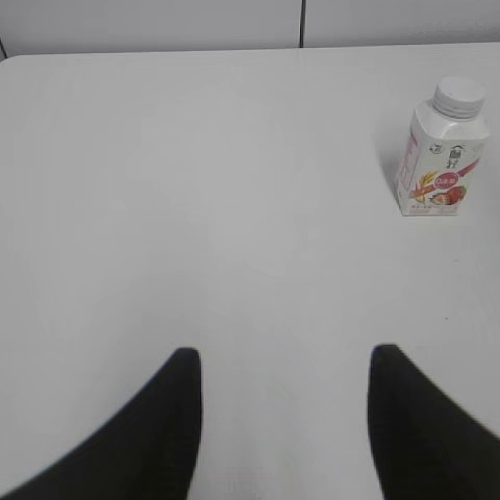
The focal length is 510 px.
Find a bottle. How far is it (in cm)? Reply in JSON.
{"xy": [441, 156], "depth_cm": 42.6}
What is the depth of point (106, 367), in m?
0.383
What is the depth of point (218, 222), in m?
0.485
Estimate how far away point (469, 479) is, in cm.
6.9
